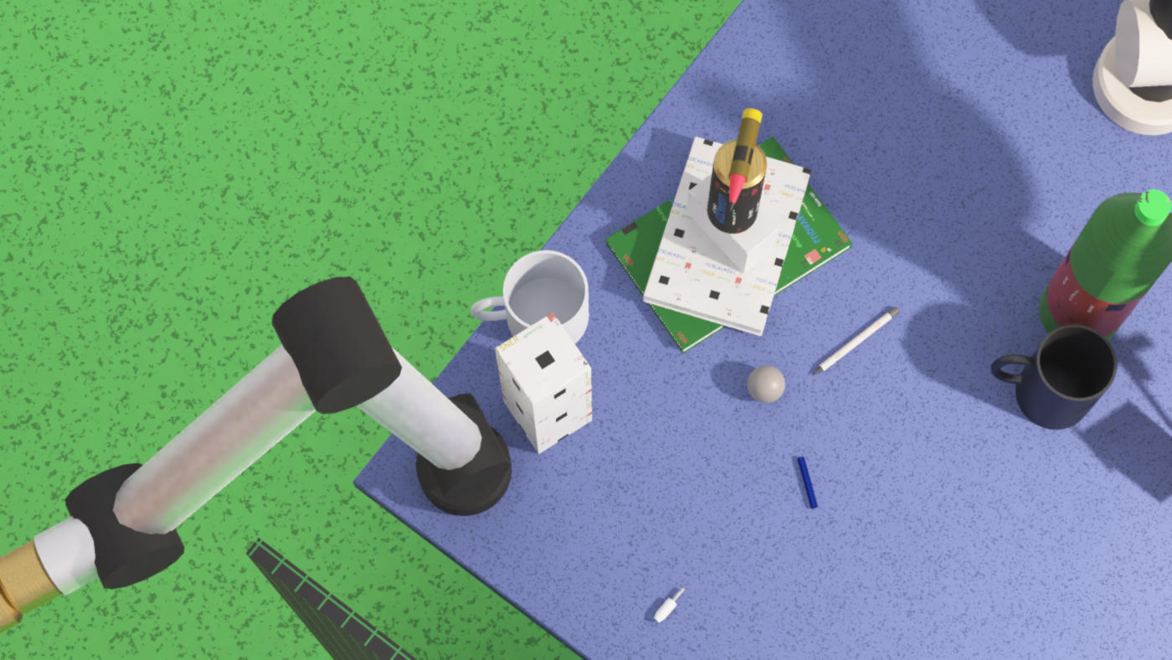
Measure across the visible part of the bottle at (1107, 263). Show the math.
Actual size ≈ 8.6 cm
Opposite edges: (1074, 242), (1148, 290)
Size in the image = √((1148 - 1074)² + (290 - 242)²) = 88 px
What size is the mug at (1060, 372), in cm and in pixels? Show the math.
Actual size ≈ 11.8 cm
Opposite edges: (1019, 405), (1105, 337)
Size in the image = √((1105 - 1019)² + (405 - 337)²) = 110 px
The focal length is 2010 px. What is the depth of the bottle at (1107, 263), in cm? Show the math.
Depth = focal length · actual size / size in the image = 2010 · 8.6 / 88 = 196.4 cm
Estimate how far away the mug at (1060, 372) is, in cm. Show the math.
Depth = focal length · actual size / size in the image = 2010 · 11.8 / 110 = 215.6 cm
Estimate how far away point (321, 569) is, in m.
2.96
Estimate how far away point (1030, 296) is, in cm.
217.5
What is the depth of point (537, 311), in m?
2.17
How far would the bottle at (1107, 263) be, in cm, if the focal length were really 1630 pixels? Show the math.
Depth = focal length · actual size / size in the image = 1630 · 8.6 / 88 = 159.3 cm
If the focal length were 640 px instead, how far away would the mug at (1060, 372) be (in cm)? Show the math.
Depth = focal length · actual size / size in the image = 640 · 11.8 / 110 = 68.7 cm
